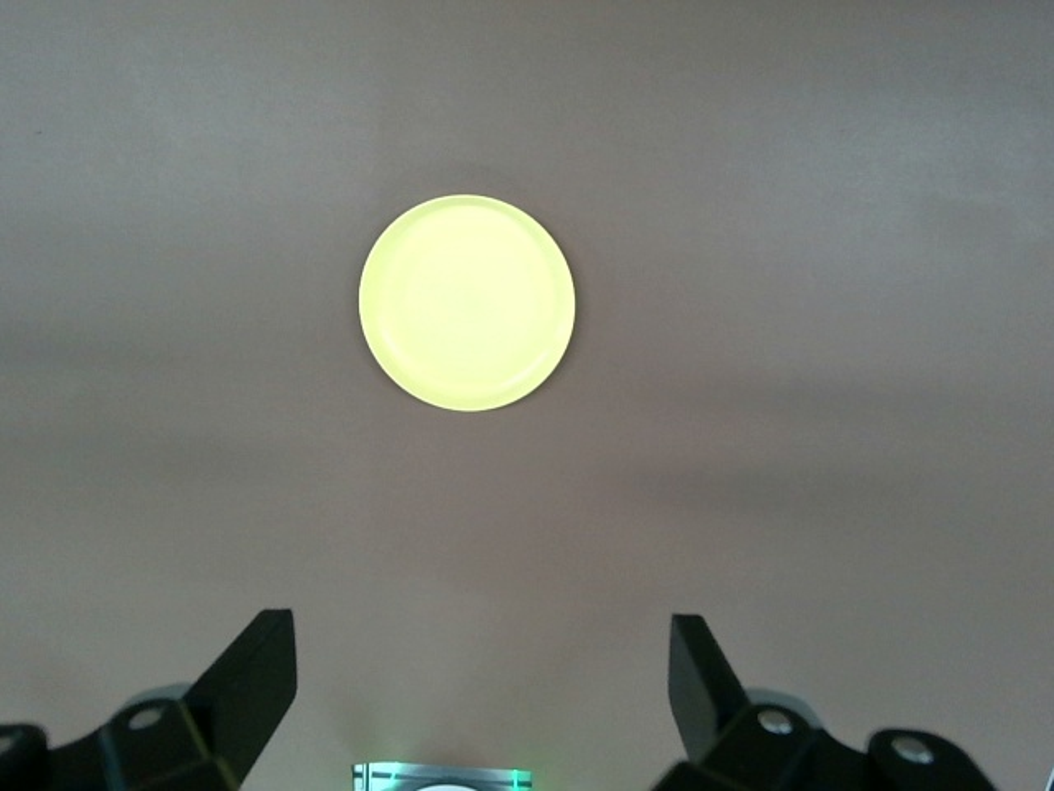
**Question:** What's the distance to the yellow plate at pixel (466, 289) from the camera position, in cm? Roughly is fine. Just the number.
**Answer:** 56

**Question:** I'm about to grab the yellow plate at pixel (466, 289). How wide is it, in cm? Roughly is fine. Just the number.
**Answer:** 19

